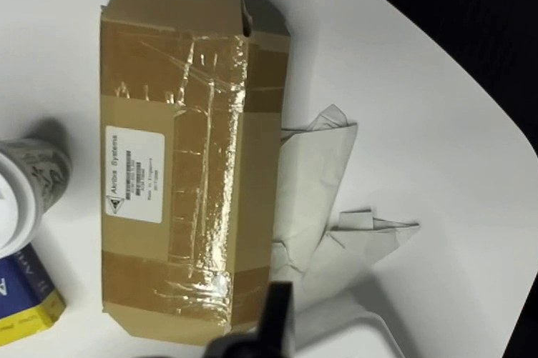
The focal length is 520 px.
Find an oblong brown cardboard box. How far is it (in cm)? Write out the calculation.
Location: (194, 170)
Edge pixels: (101, 164), (277, 164)
Apparent size = 277 − 101 = 176 px
Actual size ≈ 14.4 cm
Distance from the camera = focal length × actual size / apparent size = 520 × 14.4 / 176 = 42.5 cm
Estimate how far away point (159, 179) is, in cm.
43.0
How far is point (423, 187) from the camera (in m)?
0.507
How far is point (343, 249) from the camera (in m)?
0.508
